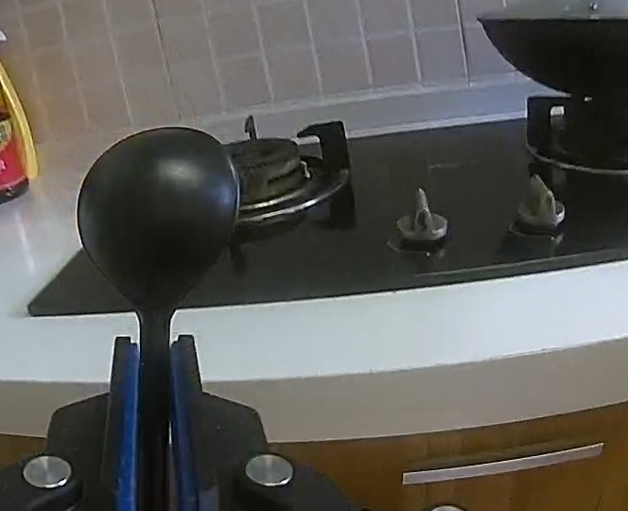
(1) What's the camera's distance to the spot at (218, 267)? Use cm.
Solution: The depth is 46.5cm.
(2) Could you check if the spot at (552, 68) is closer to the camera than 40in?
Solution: yes
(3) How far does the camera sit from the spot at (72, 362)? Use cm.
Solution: Estimated at 35.7cm.
